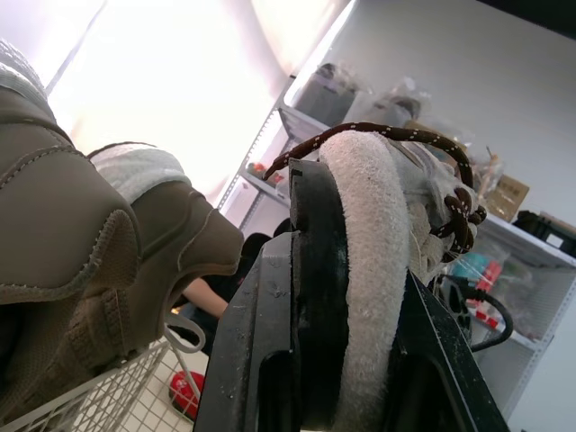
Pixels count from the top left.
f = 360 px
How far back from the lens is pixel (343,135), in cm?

It's roughly 8 cm from the lens.

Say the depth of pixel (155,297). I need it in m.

0.21 m from the camera.

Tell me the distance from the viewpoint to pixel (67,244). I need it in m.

0.09 m.

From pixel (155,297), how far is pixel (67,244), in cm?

About 13 cm.

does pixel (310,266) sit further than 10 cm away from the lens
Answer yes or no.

no

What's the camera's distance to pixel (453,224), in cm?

Maybe 11 cm.

